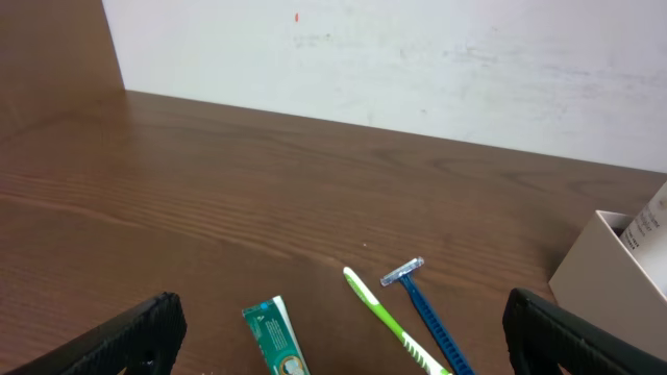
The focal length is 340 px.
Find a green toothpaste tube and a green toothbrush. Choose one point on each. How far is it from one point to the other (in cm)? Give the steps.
Green toothpaste tube: pixel (267, 318), depth ~ 26.4 cm
Green toothbrush: pixel (422, 357), depth ~ 24.6 cm
Gap across the image ~ 11.9 cm
Depth gap = 26.4 - 24.6 = 1.8 cm
Distance = sqrt(gap across the image**2 + depth gap**2) = sqrt(11.9**2 + 1.8**2) = 12.0 cm
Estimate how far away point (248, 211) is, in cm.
38.7
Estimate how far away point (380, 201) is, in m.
0.426
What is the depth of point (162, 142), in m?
0.508
